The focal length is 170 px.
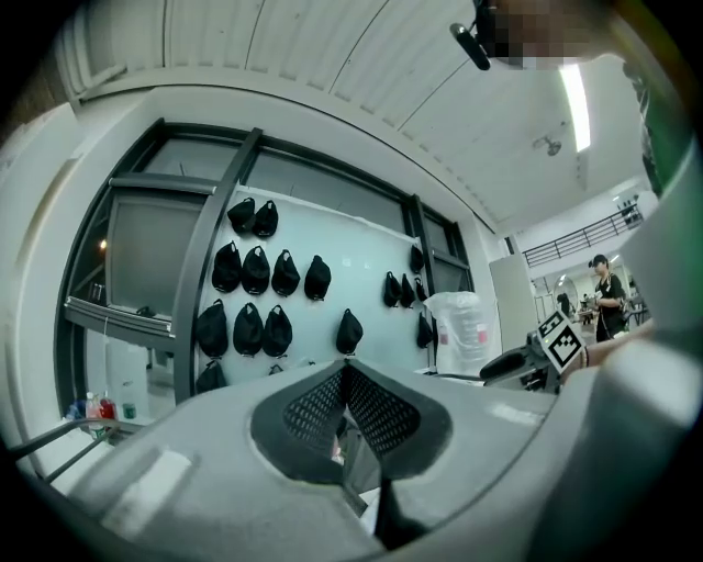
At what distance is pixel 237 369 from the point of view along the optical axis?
677 millimetres

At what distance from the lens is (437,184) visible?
1.55 m

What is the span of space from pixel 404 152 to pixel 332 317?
161.9 cm

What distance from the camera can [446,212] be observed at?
6.410ft

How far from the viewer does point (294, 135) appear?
1078mm

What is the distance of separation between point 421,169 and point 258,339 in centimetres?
197.2

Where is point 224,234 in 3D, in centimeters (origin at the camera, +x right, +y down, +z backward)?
(-69.5, -24.4, -80.6)

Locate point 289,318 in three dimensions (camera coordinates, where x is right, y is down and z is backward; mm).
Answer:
(-316, 232, -873)

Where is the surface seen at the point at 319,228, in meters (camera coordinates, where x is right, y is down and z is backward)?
(-0.190, -0.334, -1.110)

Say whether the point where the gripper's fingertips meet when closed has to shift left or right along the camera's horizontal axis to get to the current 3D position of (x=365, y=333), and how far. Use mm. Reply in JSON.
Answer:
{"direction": "right", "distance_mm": 116}

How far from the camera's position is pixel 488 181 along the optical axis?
64.97 inches

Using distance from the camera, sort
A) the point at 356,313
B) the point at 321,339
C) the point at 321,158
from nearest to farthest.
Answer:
the point at 321,339
the point at 356,313
the point at 321,158

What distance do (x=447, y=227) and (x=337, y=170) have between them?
1763mm

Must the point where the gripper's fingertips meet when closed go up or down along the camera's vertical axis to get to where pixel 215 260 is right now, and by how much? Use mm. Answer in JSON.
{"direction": "up", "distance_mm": 135}

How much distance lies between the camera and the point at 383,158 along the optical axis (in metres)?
1.31

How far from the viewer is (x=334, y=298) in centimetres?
102.9

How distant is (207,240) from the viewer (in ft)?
2.17

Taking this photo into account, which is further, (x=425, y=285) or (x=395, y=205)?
(x=395, y=205)

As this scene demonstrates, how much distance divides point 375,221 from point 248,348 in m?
1.41

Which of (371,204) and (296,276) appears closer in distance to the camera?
(296,276)

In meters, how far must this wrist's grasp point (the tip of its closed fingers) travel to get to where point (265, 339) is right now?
0.77

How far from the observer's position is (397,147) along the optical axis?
1272 millimetres

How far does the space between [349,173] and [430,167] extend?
888 mm

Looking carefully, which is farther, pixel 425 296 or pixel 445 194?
pixel 445 194

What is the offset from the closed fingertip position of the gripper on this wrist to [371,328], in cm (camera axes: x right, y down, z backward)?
(16.4, 30.1, -98.4)

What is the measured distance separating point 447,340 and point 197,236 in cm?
136.2

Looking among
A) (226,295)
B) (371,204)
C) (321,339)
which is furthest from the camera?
(371,204)
